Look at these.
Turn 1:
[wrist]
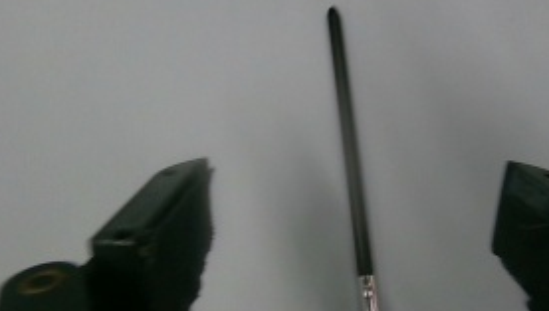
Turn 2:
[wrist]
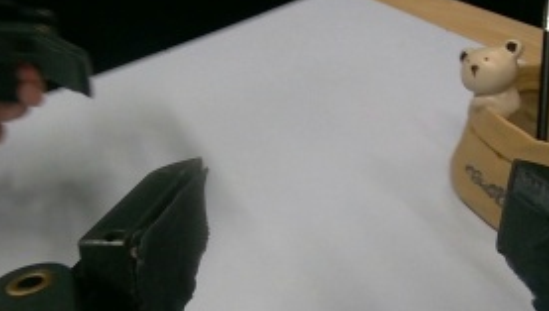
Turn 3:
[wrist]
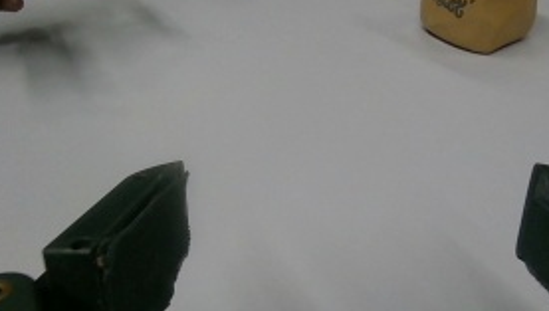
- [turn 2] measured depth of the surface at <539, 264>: 78 mm.
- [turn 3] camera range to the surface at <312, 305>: 172 mm.
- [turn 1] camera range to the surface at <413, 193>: 167 mm.
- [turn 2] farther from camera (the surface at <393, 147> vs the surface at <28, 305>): The surface at <393, 147>.
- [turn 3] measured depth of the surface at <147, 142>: 275 mm.
